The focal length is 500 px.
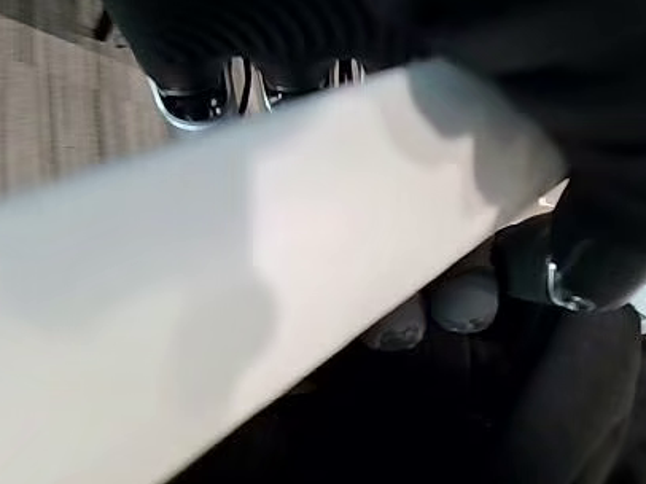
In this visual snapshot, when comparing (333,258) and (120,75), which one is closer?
(333,258)

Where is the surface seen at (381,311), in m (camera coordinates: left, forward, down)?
(-0.009, 0.073, 0.010)

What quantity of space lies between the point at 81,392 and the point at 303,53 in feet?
0.171

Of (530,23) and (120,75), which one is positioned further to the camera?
(120,75)

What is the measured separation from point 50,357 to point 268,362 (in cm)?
2.3

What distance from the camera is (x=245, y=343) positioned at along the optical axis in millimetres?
59

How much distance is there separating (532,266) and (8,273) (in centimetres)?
8.2

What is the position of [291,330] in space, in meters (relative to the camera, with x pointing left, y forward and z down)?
(0.004, 0.063, 0.011)

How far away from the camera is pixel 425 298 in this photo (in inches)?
4.23

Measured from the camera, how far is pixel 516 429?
0.122m

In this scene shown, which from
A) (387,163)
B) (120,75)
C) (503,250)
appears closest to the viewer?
(387,163)

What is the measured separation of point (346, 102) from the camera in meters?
0.065

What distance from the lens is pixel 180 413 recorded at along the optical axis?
55 mm

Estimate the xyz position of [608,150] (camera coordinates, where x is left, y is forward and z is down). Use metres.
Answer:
(-0.038, 0.065, -0.012)

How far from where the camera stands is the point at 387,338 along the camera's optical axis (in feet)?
0.353

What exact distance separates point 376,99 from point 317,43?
0.040ft

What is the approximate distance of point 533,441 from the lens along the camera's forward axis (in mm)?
120

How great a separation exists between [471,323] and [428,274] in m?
0.032

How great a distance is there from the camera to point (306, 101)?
2.51 inches

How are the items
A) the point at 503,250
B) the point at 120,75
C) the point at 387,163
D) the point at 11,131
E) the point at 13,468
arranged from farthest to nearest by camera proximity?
the point at 120,75, the point at 11,131, the point at 503,250, the point at 387,163, the point at 13,468

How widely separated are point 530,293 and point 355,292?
1.83 inches

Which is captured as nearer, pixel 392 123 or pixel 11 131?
pixel 392 123

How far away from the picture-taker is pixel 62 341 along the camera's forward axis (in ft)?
0.159
